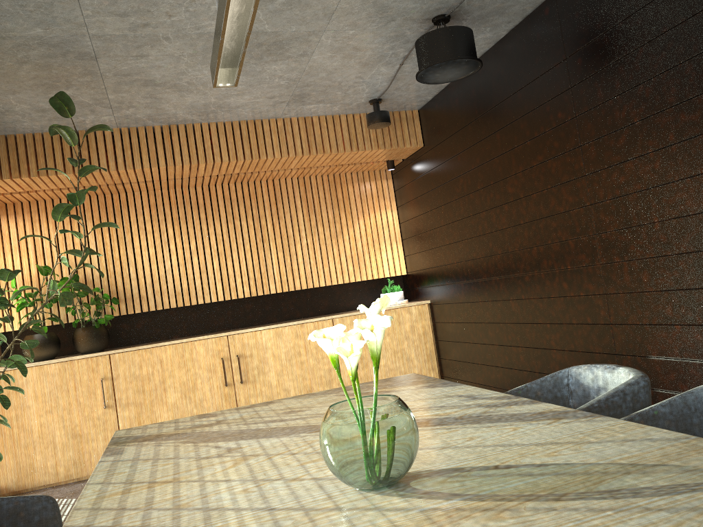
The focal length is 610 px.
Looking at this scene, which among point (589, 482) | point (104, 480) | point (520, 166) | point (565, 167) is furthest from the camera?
point (520, 166)

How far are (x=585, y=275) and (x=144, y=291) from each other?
4.92m

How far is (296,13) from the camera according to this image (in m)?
4.27

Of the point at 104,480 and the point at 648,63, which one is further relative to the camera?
the point at 648,63

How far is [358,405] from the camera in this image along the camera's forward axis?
1717 mm

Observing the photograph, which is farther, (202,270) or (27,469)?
(202,270)

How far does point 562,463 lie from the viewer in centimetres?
173

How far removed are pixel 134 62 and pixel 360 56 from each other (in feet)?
6.03

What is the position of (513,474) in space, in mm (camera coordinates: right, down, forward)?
(450, 588, 1696)

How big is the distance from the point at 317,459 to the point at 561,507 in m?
0.97

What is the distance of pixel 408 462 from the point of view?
1709mm

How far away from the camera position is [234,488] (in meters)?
1.96

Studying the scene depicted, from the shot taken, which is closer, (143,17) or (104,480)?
(104,480)

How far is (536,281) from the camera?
17.2 ft

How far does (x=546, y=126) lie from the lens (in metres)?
4.83

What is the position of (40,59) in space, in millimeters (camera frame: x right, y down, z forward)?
(-2245, -1472, 4389)

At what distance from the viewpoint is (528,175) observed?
5153 mm

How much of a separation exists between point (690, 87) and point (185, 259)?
557 centimetres

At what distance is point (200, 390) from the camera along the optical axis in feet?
21.8

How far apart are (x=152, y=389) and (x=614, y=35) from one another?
213 inches

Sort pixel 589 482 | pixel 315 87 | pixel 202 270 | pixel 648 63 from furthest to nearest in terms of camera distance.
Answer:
1. pixel 202 270
2. pixel 315 87
3. pixel 648 63
4. pixel 589 482

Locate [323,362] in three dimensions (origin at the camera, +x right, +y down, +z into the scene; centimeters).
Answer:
(-32, 115, 705)

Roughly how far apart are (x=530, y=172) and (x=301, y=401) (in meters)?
2.88
